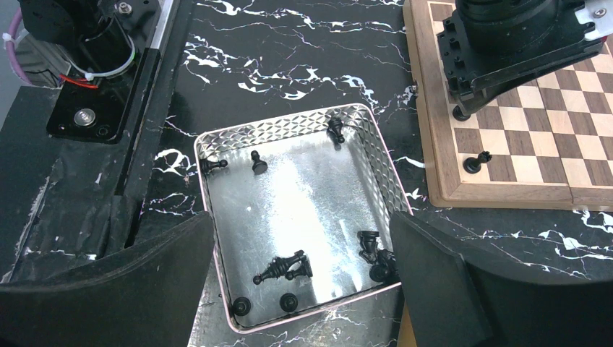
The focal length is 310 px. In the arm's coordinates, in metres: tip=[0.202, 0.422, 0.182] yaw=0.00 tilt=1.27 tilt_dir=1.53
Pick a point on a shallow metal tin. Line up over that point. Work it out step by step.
Shallow metal tin: at (326, 194)
Spot straight below the gripper: (283, 259)
Error right in the image ≈ 0.043 m
Error up in the image ≈ 0.066 m
Image right, in the arm's axes = (cos(yaw), sin(yaw)) = (cos(0.00), sin(0.00)) = (1.000, 0.000)
Image up, in the arm's axes = (-sin(yaw), cos(yaw)) = (0.000, 1.000)
Move = error right × image right + error up × image up = 0.043 × (1.000, 0.000) + 0.066 × (0.000, 1.000) = (0.043, 0.066) m
Goal = tip + move = (0.202, 0.422) + (0.043, 0.066) = (0.245, 0.488) m
Distance to move = √(0.043² + 0.066²) = 0.079 m
Already lined up (within 0.02 m)? 0.079 ≥ 0.02, so no
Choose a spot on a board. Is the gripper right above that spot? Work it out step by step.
Board: at (543, 126)
Spot straight below the gripper: (283, 259)
Error right in the image ≈ 0.291 m
Error up in the image ≈ 0.145 m
Image right, in the arm's axes = (cos(yaw), sin(yaw)) = (cos(0.00), sin(0.00)) = (1.000, 0.000)
Image up, in the arm's axes = (-sin(yaw), cos(yaw)) = (0.000, 1.000)
Move = error right × image right + error up × image up = 0.291 × (1.000, 0.000) + 0.145 × (0.000, 1.000) = (0.291, 0.145) m
Goal = tip + move = (0.202, 0.422) + (0.291, 0.145) = (0.493, 0.567) m
Distance to move = √(0.291² + 0.145²) = 0.325 m
Lined up (within 0.02 m)? 0.325 ≥ 0.02, so no
